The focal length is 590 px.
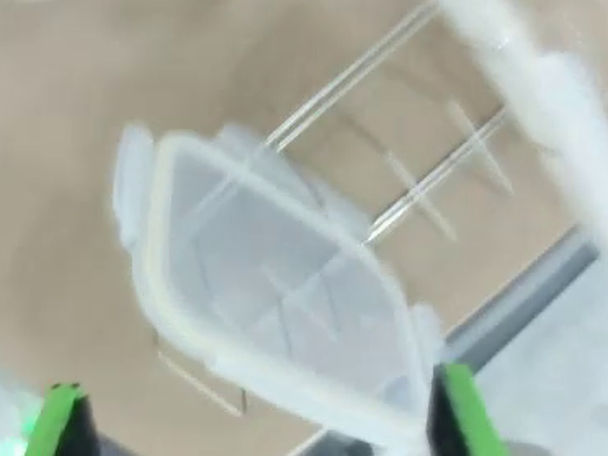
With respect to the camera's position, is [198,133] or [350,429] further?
[198,133]

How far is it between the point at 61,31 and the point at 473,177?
0.276m

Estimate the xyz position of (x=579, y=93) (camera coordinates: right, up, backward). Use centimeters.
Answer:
(10.4, 5.1, -20.6)

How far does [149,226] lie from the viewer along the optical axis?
0.758 feet

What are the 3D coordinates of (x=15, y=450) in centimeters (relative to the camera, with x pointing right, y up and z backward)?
(-29.4, -22.6, -53.1)

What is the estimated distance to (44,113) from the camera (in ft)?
1.045

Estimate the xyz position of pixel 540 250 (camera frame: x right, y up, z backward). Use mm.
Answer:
(181, -16, -434)

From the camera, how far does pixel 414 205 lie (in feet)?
1.290

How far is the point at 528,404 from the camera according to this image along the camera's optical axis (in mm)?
1427

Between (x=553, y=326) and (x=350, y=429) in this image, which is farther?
(x=553, y=326)

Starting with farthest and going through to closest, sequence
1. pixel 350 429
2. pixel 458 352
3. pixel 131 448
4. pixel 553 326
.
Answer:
pixel 458 352 → pixel 553 326 → pixel 131 448 → pixel 350 429

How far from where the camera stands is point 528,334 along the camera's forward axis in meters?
1.573

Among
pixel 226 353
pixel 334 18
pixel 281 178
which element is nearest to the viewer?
pixel 226 353

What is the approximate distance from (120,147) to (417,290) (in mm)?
228

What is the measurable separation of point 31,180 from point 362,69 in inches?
8.23

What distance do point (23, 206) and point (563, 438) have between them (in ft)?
4.442

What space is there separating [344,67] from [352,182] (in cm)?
7.3

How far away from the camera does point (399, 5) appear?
0.338 meters

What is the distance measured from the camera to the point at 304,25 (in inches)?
13.05

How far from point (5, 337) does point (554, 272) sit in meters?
1.559

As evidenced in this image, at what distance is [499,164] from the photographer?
1.294 ft

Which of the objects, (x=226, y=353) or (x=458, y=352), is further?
(x=458, y=352)

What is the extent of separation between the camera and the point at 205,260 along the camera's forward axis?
0.249 m
